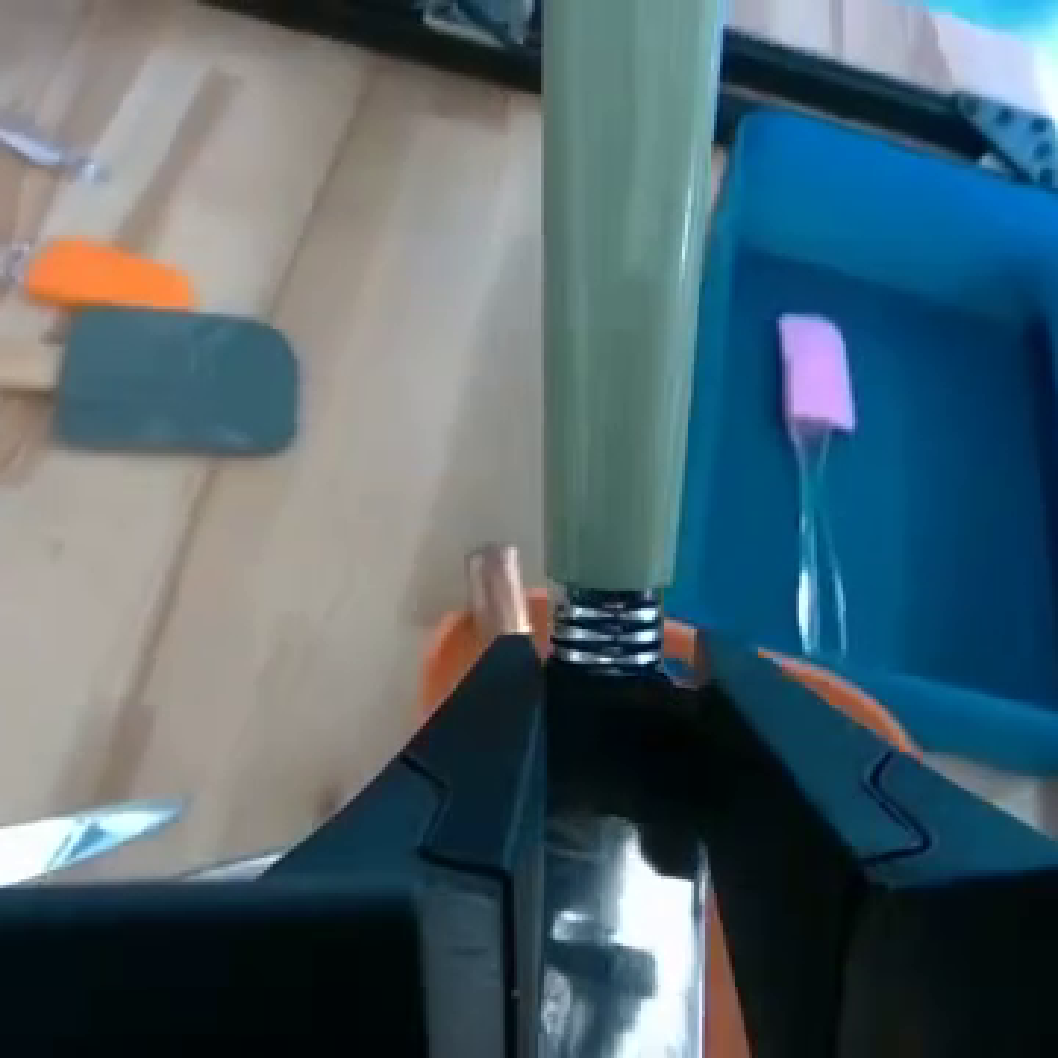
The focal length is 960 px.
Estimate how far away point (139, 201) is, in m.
0.406
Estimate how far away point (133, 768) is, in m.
0.299
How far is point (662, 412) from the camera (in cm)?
8.6
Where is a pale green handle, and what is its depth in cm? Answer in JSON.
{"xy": [630, 295], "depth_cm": 8.3}
